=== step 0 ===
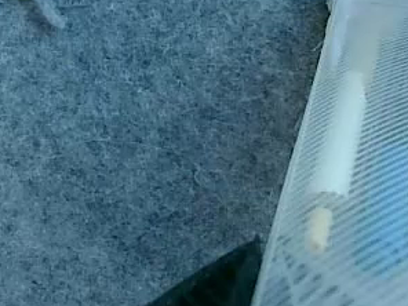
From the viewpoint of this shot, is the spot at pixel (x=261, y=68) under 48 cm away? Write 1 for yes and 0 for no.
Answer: 1
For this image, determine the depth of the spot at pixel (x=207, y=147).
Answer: 28.5 cm.
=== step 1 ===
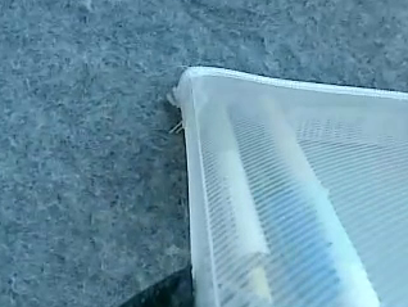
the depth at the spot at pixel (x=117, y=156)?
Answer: 27.3 cm.
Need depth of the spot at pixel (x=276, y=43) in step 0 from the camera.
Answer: 28.0 cm.
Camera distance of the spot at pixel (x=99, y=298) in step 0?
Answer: 29.2 cm.
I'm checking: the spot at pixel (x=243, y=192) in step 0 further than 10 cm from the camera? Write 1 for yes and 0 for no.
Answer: 1
